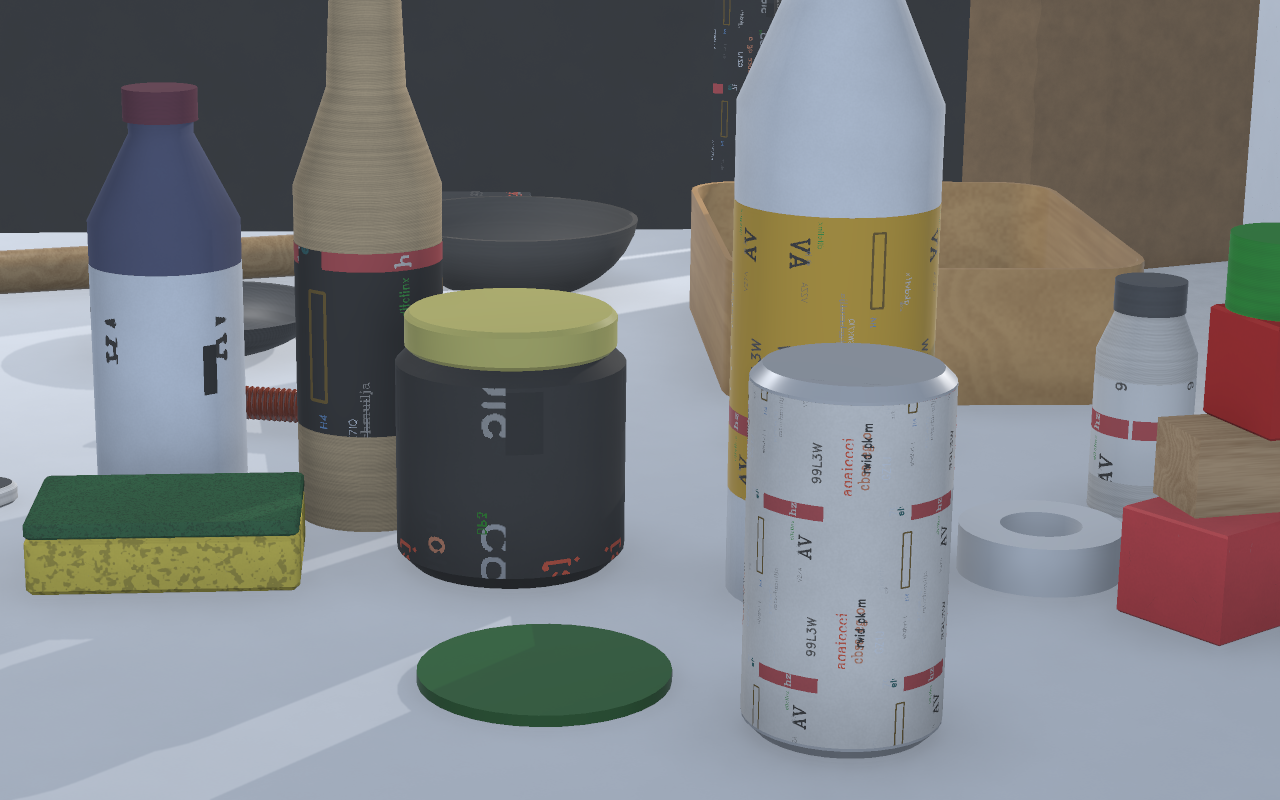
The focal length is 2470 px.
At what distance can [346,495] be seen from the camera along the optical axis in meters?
1.001

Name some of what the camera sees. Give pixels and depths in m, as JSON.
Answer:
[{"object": "can", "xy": [847, 547], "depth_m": 0.763}, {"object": "jar", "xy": [510, 437], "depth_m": 0.917}]

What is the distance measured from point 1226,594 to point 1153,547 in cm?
3.4

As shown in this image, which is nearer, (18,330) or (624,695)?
(624,695)

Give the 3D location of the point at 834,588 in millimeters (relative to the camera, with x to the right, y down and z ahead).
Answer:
(60, 58, 767)

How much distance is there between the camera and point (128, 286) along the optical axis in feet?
3.216

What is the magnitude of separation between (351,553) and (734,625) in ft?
0.550

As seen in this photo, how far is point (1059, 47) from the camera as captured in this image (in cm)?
553.8

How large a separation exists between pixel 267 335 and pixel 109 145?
442 mm

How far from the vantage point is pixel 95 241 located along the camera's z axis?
98.6 cm

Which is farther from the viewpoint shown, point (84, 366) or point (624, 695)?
point (84, 366)

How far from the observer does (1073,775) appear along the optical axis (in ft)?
2.541

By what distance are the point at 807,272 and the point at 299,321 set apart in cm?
23.1

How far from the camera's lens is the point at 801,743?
78.3 centimetres

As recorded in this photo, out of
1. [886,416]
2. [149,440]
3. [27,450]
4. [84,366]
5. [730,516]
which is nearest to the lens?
[886,416]

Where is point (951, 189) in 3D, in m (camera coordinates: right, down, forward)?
(0.181, -0.122, 1.437)

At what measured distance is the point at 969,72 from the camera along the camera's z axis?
5.448 metres

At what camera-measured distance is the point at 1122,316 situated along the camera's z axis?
1.026 metres
